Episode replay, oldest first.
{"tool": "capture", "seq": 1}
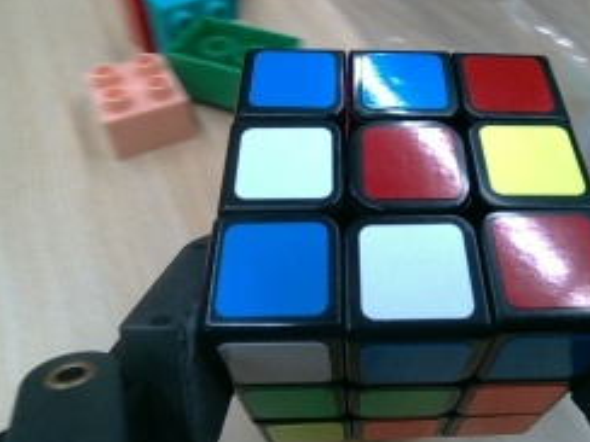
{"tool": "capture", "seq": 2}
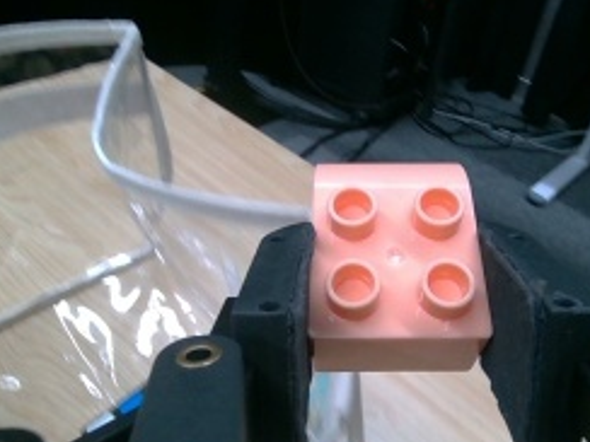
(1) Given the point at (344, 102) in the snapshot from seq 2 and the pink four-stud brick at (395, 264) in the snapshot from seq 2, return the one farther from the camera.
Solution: The point at (344, 102) in the snapshot from seq 2
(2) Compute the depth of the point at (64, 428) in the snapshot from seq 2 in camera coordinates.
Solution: 342 millimetres
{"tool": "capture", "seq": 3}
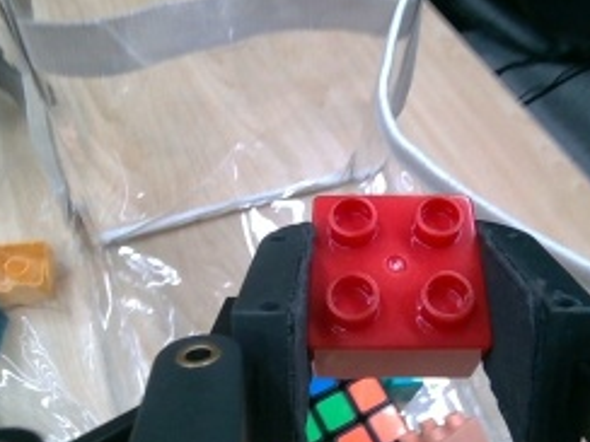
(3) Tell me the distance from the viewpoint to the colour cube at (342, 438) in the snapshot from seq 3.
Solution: 242 millimetres
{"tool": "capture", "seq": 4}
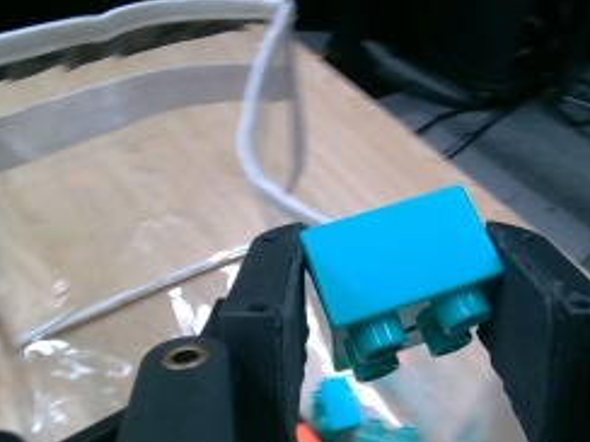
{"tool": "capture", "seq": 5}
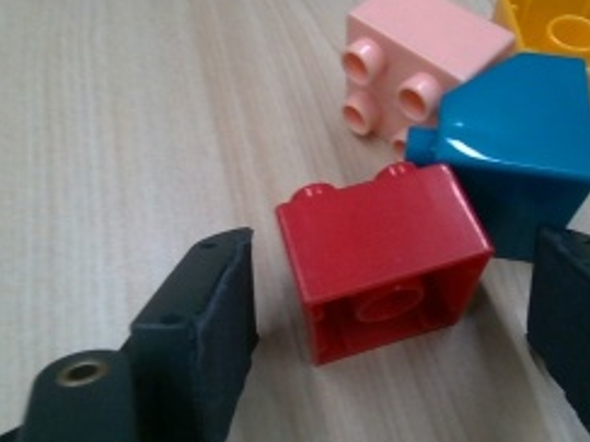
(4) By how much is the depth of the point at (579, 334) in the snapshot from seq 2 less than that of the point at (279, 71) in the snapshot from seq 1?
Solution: 27 millimetres
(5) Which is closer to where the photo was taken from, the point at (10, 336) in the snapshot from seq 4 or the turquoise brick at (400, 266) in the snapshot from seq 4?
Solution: The turquoise brick at (400, 266) in the snapshot from seq 4
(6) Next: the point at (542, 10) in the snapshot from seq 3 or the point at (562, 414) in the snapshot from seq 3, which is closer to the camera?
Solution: The point at (562, 414) in the snapshot from seq 3
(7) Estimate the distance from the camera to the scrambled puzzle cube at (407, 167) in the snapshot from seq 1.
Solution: 80 millimetres
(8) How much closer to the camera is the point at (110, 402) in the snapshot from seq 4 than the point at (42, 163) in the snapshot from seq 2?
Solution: 212 millimetres
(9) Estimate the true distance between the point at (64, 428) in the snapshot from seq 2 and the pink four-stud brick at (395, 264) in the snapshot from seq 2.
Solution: 319 millimetres
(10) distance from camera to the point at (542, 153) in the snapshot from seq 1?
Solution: 80 millimetres
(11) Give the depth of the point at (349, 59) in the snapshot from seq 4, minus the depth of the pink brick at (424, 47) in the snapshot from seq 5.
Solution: 1562 millimetres
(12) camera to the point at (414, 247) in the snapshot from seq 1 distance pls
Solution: 72 millimetres
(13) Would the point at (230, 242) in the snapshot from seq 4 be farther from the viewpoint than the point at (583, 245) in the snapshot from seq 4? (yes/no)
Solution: No
